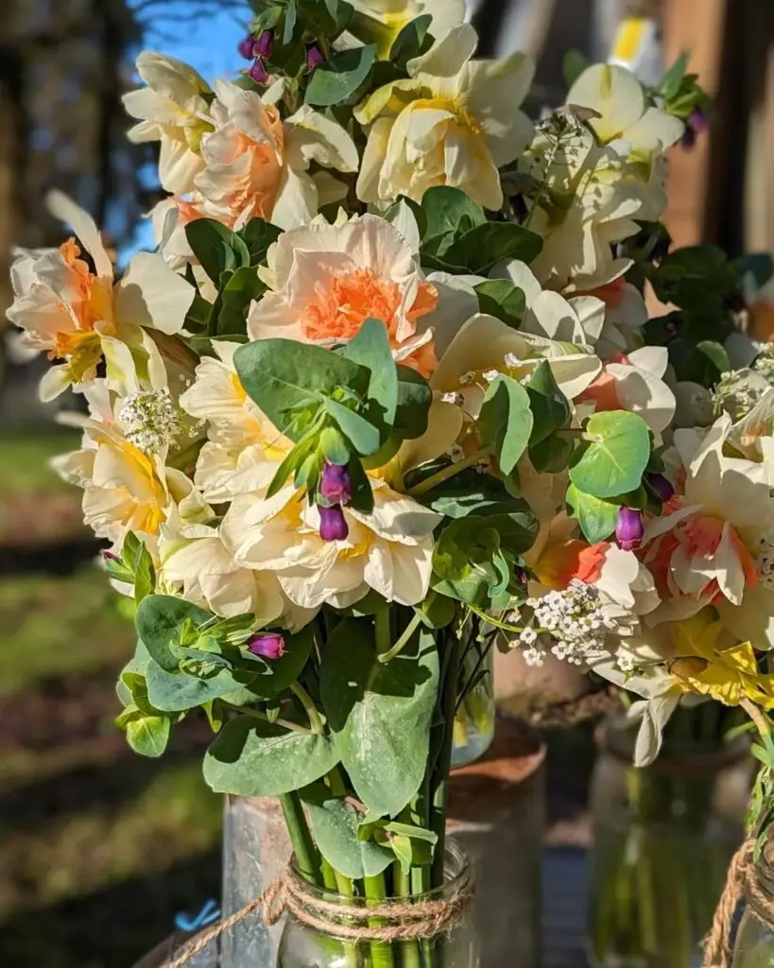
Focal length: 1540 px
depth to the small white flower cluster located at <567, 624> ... 56 centimetres.
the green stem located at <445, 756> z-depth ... 63 centimetres.
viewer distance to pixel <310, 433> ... 51 centimetres.
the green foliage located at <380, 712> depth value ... 60 centimetres.
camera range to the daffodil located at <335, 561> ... 54 centimetres.
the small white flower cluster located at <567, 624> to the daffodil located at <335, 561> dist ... 9 centimetres.
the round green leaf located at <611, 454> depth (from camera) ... 54 centimetres.
